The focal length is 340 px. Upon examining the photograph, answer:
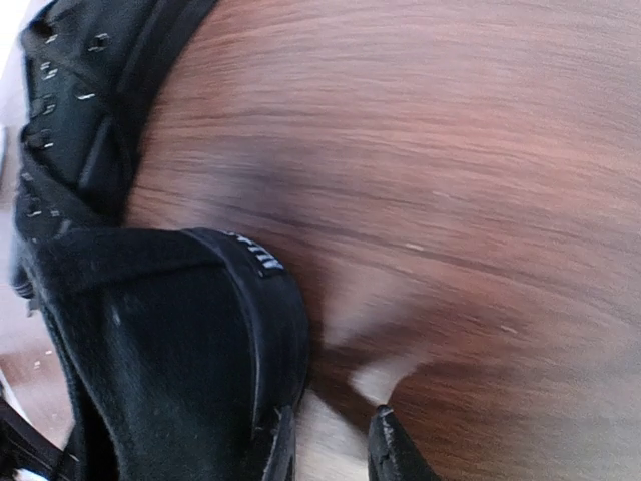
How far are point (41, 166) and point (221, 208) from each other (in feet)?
0.303

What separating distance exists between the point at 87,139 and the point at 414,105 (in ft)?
0.434

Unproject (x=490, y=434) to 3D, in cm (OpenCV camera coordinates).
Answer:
(5.0, 6.0, 8.4)

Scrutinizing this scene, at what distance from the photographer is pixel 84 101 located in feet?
0.362

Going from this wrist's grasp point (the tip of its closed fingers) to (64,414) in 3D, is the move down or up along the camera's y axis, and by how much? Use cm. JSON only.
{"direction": "down", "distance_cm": 9.6}

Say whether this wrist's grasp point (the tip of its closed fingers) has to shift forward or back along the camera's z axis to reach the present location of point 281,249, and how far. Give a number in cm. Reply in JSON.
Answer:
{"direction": "forward", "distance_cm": 2.2}

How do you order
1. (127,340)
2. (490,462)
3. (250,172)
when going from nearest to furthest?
(127,340) → (490,462) → (250,172)

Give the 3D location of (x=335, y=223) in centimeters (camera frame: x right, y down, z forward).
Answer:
(0.3, -0.4, 10.6)

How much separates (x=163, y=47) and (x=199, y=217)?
8.1cm

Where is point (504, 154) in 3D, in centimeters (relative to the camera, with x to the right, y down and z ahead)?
(5.1, -2.4, 8.5)

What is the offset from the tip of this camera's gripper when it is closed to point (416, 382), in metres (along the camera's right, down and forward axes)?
(0.026, -0.011, 0.002)

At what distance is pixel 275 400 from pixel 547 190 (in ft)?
0.316

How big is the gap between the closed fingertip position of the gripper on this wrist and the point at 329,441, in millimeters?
22

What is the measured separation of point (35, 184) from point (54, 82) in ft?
0.155

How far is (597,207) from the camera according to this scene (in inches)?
2.90

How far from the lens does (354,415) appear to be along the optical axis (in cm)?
10.2

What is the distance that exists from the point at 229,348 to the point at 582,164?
10.7 cm

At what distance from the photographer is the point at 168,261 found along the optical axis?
7.7cm

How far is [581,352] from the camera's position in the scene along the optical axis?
7.4cm

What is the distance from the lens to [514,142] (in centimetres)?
8.4

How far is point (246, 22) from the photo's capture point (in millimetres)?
124

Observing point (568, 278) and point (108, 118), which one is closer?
point (568, 278)

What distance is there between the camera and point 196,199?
0.131m

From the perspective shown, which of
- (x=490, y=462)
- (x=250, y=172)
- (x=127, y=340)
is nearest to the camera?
(x=127, y=340)

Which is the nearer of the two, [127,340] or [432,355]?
[127,340]

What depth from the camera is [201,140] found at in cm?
13.1

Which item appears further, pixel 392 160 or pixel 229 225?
pixel 229 225
